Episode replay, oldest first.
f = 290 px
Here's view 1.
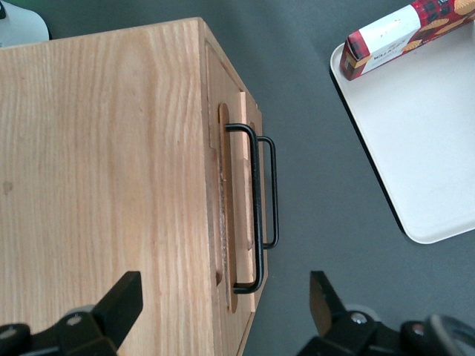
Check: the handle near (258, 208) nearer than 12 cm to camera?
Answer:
No.
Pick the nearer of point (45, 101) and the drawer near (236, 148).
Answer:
Point (45, 101).
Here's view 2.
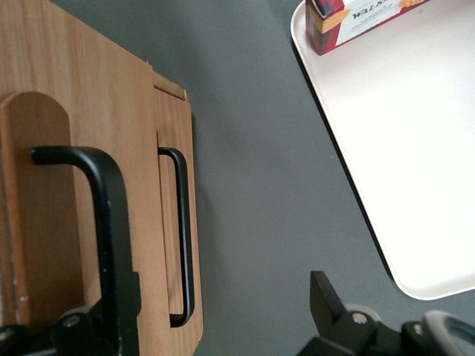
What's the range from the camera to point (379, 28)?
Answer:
32.3 cm.
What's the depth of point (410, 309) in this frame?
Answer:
35.0 cm.
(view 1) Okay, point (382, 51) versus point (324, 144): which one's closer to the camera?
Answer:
Point (382, 51).
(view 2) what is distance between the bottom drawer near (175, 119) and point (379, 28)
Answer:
25.3 cm.
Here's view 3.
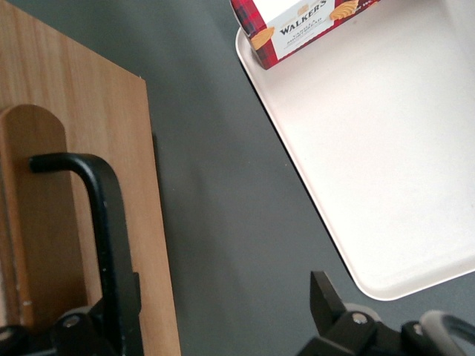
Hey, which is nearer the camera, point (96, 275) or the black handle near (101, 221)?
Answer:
The black handle near (101, 221).
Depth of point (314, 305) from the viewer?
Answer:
13.0 cm.
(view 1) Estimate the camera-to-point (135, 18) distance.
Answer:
59.6 cm.
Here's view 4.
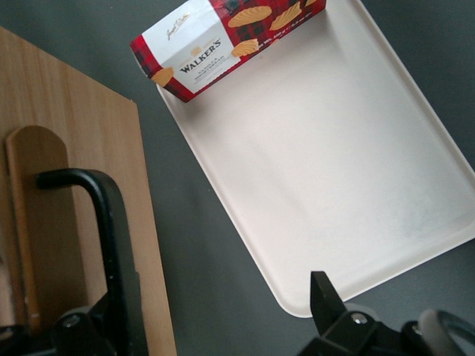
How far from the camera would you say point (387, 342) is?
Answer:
9.1 cm.
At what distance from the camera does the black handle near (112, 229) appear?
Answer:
11.6 cm.
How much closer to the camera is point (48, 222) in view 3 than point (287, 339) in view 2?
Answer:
25.9 cm.
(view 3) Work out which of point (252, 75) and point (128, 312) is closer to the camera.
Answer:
Point (128, 312).
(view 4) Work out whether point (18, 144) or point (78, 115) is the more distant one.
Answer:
Point (78, 115).
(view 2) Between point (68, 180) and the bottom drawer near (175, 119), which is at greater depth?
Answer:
The bottom drawer near (175, 119).
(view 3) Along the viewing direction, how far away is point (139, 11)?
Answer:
39.0 cm.
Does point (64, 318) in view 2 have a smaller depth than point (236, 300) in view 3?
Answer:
Yes.
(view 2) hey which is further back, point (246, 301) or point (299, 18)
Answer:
Point (246, 301).
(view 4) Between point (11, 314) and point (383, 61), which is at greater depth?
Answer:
Point (383, 61).
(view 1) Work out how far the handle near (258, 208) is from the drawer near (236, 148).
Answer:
8.3 cm.
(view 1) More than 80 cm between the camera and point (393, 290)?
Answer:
No.
